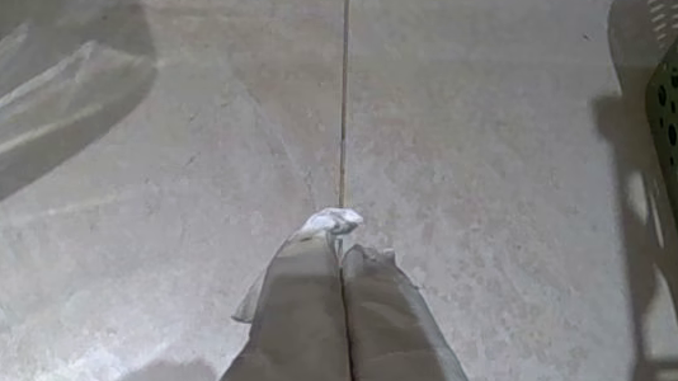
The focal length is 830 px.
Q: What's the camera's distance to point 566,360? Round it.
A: Roughly 28in.
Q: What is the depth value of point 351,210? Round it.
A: Its depth is about 29in.
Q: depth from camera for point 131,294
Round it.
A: It's about 27in away.
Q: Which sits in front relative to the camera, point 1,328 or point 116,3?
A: Point 1,328 is closer to the camera.
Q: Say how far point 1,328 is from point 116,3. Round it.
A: About 13in, straight-line.
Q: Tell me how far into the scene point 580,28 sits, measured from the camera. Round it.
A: Around 32in.
